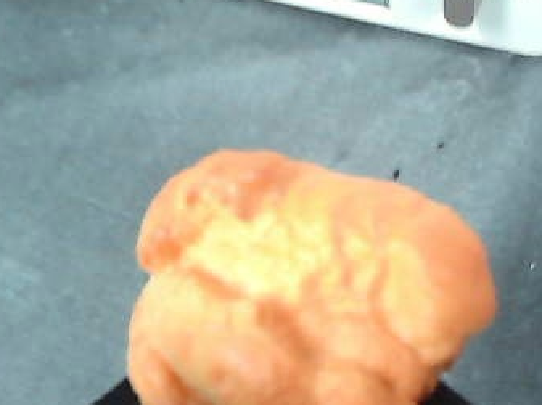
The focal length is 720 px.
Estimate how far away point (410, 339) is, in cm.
9.8
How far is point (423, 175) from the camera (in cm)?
29.3
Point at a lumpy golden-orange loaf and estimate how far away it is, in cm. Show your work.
Location: (312, 296)
Endpoints: (151, 279), (437, 377)
Apparent size = sqrt((437 - 151)^2 + (377 - 279)^2) = 302 px
Physical size ≈ 4.2 cm
Distance from the camera = focal length * physical size / apparent size = 720 * 4.2 / 302 = 10.0 cm
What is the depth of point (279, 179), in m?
0.108
